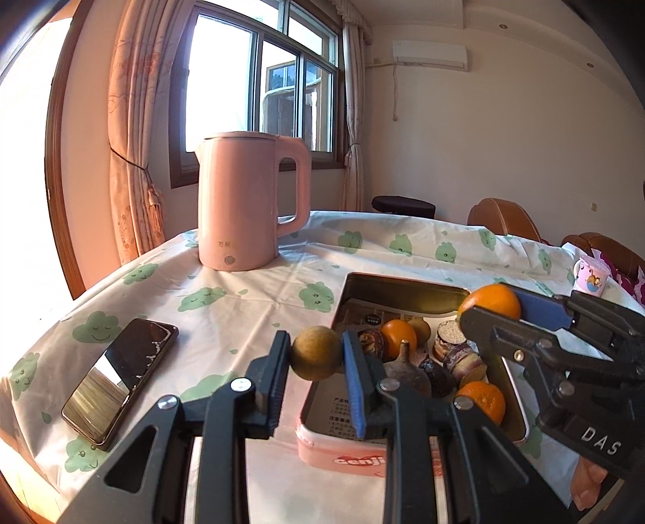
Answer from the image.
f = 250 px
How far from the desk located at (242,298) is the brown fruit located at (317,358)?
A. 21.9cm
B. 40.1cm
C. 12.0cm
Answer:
A.
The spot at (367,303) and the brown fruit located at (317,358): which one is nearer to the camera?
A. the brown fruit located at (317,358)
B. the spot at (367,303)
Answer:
A.
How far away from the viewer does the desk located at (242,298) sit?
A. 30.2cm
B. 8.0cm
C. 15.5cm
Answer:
A.
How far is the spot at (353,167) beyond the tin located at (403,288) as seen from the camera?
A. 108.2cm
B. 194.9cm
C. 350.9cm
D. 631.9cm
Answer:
B.
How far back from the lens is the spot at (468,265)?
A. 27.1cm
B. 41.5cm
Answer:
B.
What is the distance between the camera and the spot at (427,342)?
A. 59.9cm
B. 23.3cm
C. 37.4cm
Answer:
B.
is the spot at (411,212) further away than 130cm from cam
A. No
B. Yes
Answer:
B.
